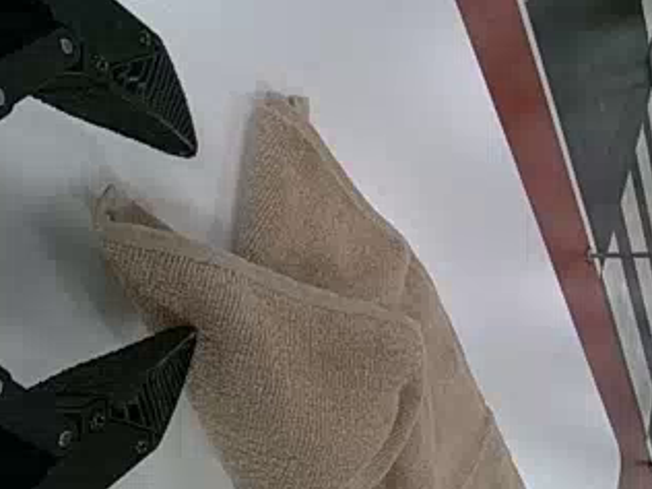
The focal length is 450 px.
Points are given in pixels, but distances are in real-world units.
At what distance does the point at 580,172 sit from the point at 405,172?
134.22 inches

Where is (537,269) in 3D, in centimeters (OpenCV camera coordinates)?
(24.5, 2.9, 49.8)

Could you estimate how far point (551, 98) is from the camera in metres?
2.80

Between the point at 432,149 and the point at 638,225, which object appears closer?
the point at 432,149

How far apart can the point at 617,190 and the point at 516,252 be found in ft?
13.99

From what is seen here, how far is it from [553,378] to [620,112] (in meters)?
4.58

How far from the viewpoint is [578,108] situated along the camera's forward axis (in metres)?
3.19

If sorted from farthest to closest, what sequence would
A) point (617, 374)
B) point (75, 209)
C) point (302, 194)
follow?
1. point (617, 374)
2. point (302, 194)
3. point (75, 209)

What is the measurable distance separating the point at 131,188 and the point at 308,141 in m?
0.10

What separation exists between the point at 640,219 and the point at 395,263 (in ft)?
17.21

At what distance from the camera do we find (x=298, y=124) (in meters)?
0.26

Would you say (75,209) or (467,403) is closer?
(75,209)

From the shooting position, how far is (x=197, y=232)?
22.1 cm

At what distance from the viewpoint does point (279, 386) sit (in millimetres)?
202

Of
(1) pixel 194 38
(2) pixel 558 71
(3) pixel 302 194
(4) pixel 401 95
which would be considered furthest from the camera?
(2) pixel 558 71

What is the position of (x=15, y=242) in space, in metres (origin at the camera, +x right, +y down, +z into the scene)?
(-0.114, -0.001, 0.173)

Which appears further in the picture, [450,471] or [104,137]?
[450,471]

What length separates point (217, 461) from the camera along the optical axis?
225 mm

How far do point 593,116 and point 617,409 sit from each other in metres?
2.53

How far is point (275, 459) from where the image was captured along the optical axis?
20.1 cm

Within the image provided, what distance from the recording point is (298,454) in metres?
0.20

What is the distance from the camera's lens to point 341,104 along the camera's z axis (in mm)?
290

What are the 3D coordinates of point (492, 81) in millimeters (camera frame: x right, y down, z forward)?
(849, -833, 2208)
